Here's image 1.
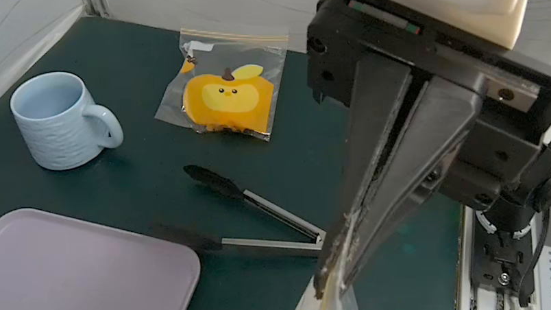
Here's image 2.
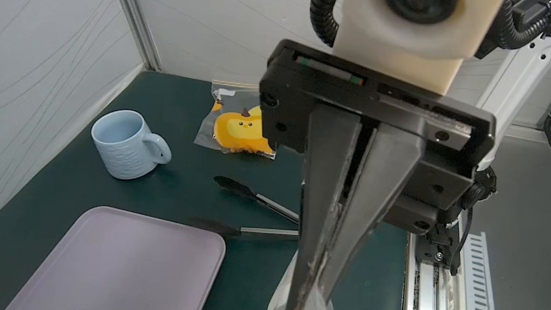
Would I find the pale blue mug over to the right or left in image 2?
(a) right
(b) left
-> b
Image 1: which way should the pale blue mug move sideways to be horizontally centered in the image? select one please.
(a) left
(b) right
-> b
